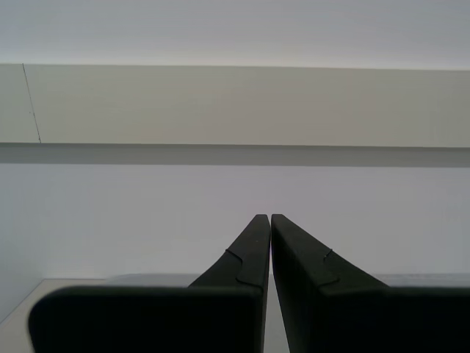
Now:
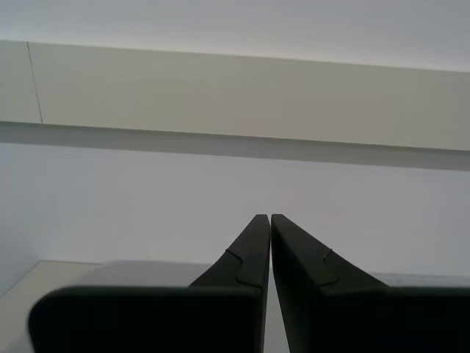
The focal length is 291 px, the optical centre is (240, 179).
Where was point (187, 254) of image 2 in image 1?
[190, 264]
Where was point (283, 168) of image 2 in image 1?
[281, 174]
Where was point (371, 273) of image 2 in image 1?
[376, 274]
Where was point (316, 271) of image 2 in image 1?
on the gripper
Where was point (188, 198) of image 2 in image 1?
[188, 208]
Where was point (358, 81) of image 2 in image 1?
[350, 84]
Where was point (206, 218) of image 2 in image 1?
[207, 227]
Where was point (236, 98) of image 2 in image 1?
[231, 107]
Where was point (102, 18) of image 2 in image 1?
[95, 36]
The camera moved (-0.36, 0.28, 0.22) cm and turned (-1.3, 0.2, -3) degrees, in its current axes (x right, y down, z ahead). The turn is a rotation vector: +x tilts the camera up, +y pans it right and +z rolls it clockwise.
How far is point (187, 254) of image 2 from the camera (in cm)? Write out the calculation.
Match in image 1: (190, 264)
Lens distortion: small
Without the rotation = (190, 264) rotated by (1.3, -0.2, 3) degrees = (185, 254)
Disparity in x = 185 − 187 = -2 px, too small to triangulate
Estimated depth ≈ 56.7 cm
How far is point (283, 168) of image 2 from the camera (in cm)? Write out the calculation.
Match in image 1: (281, 174)
Lens distortion: small
Without the rotation = (281, 174) rotated by (1.3, -0.2, 3) degrees = (280, 170)
Disparity in x = 280 − 283 = -3 px, too small to triangulate
Estimated depth ≈ 50.1 cm
